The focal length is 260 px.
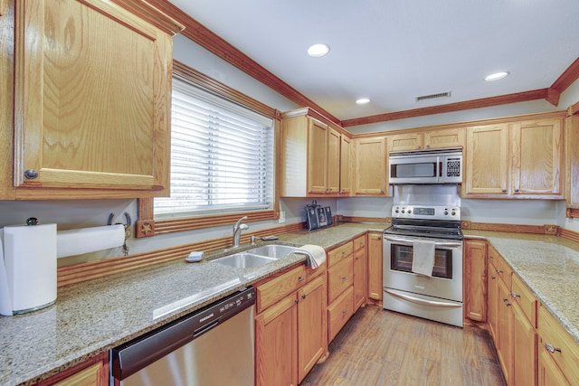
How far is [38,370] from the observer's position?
2.12 ft

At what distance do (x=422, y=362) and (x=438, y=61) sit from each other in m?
2.52

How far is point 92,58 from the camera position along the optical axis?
103 centimetres

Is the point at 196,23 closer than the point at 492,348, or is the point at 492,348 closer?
the point at 196,23

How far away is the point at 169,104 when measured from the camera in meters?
1.31

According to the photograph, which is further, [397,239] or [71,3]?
[397,239]

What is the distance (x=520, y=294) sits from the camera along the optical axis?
4.95 feet

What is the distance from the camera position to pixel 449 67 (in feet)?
7.54

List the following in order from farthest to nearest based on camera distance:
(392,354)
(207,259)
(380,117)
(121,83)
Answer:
(380,117)
(392,354)
(207,259)
(121,83)

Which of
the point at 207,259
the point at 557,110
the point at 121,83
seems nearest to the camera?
the point at 121,83

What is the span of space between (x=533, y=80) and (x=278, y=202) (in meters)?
2.84

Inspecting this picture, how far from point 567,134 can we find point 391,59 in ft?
6.39

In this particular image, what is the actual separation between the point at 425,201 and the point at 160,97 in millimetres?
3282

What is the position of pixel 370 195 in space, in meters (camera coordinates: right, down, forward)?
(1.13, 0.04, 3.58)

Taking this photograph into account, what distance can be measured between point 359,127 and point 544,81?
2044mm

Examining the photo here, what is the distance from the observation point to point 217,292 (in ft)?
3.80

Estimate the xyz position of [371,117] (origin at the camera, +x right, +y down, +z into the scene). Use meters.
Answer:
(1.22, -1.14, 3.82)

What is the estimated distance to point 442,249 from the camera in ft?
8.82

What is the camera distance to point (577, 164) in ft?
7.49

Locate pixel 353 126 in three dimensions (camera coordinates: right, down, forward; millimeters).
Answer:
(1004, -1054, 4023)

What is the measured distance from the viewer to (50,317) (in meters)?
0.91

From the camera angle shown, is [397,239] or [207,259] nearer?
[207,259]

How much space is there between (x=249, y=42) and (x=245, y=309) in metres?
1.88
